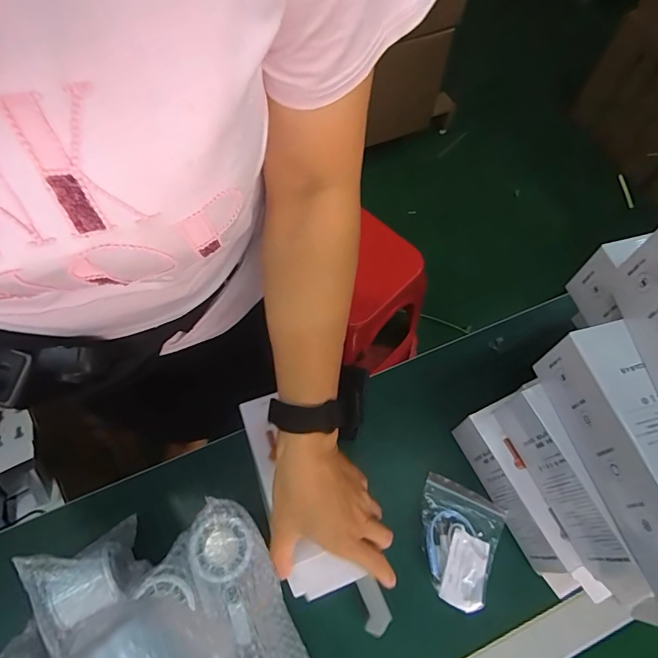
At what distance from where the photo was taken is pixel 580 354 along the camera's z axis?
0.34m

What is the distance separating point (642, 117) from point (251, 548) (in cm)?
194.9

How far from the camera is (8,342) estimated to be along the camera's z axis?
1.137 ft

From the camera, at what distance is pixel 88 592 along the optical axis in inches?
15.26

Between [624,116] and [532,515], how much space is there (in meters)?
1.90

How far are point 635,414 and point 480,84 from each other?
1715 millimetres

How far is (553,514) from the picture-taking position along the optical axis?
1.345 feet

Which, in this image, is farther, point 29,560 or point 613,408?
point 29,560

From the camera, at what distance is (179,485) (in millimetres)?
553

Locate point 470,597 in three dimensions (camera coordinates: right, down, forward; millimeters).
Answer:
(140, 264, 427)

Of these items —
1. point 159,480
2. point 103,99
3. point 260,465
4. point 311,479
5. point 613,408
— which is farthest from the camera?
point 159,480

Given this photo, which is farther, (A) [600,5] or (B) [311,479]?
(A) [600,5]

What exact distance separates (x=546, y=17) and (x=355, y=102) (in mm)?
2683

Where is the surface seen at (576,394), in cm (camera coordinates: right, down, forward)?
(20.2, 5.4, 35.3)

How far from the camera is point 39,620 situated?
380 mm

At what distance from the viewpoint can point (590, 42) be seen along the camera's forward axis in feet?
7.07

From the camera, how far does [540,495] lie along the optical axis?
0.42 metres

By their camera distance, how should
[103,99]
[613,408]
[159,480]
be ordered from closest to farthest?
[103,99]
[613,408]
[159,480]

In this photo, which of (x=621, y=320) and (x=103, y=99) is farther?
(x=621, y=320)

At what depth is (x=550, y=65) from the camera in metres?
2.30

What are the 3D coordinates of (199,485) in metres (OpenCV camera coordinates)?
(-0.170, 0.204, 0.566)

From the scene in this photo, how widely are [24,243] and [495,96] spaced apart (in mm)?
1841

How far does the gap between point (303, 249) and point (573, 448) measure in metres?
0.28
